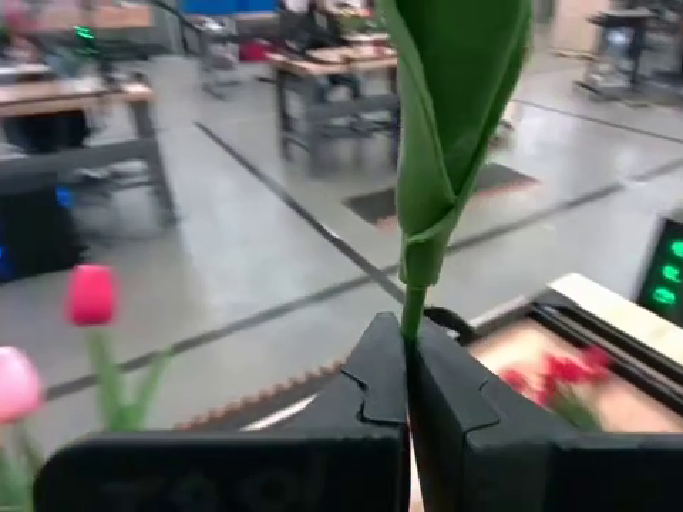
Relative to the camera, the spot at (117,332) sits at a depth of 2.2 meters.
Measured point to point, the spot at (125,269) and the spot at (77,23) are 1.5 meters apart.
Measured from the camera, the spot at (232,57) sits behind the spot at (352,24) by 2.4 meters.
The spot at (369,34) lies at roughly 3.5 meters from the camera.
